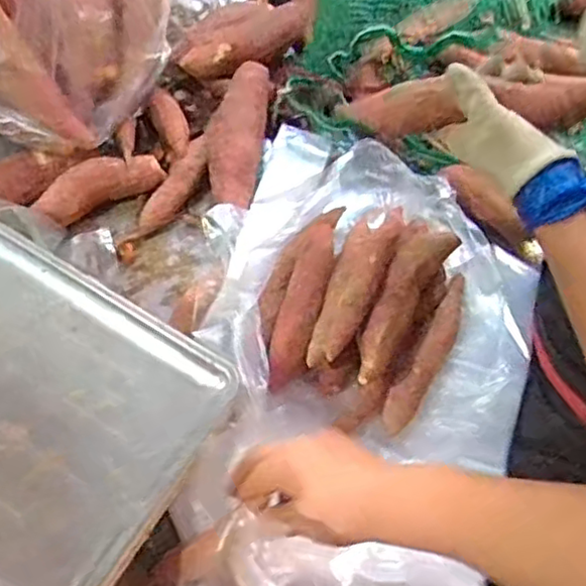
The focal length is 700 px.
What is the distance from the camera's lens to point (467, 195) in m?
0.77

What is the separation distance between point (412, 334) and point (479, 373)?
76 mm

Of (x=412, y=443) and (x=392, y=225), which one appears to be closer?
(x=412, y=443)

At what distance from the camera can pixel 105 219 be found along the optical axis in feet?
2.46

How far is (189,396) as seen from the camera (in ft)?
1.75

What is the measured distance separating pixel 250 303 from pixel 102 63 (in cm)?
29.5

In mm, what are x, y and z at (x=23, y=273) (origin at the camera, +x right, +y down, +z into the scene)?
(-226, -16, 588)

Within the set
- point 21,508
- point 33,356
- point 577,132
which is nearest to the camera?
point 21,508

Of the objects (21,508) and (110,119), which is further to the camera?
(110,119)

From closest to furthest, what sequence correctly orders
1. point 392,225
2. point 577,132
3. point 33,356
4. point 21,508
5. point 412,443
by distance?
point 21,508, point 33,356, point 412,443, point 392,225, point 577,132

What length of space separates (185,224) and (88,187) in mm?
105

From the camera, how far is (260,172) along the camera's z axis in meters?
0.77

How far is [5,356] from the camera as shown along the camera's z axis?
21.99 inches

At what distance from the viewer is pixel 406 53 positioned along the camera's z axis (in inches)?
29.52

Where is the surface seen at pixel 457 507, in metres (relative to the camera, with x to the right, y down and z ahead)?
(0.108, 0.141, 0.451)

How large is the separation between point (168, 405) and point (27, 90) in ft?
1.15

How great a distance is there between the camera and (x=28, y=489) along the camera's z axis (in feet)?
1.67

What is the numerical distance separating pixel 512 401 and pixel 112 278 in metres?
0.41

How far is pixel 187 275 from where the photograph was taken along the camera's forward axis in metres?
0.73

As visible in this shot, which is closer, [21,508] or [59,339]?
[21,508]

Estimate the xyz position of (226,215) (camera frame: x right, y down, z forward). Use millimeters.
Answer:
(-60, -69, 630)

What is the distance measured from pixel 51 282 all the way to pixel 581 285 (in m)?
0.41

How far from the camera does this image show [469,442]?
619 mm
